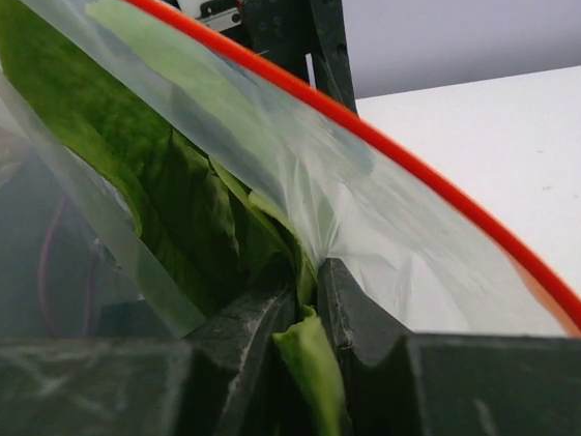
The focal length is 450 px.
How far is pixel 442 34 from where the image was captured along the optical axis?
0.72 metres

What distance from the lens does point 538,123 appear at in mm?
647

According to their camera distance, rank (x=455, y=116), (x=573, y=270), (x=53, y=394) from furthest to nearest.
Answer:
(x=455, y=116)
(x=573, y=270)
(x=53, y=394)

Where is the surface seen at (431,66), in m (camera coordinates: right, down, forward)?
(0.245, -0.262, 0.755)

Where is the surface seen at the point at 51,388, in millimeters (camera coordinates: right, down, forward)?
(-17, 12, 32)

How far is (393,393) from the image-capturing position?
0.04m

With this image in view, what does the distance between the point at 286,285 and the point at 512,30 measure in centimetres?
78.7

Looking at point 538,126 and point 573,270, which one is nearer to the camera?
point 573,270

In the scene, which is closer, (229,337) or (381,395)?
(381,395)

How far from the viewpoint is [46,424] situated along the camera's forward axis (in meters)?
0.03

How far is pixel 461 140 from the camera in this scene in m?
0.65

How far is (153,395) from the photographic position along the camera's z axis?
3.2cm

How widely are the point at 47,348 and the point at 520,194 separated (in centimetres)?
61.8

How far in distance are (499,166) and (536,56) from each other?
0.996 ft

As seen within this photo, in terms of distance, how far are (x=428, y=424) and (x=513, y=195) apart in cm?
60.2

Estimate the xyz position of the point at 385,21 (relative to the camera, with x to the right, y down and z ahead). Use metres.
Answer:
(0.151, -0.311, 0.691)

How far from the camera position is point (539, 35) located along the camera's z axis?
731 millimetres

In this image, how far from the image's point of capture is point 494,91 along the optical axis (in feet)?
2.35

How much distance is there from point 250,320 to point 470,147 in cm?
62.0

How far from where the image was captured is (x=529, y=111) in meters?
0.67

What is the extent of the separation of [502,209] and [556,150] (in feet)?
0.49

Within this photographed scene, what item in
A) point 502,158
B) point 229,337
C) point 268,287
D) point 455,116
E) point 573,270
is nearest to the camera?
point 229,337
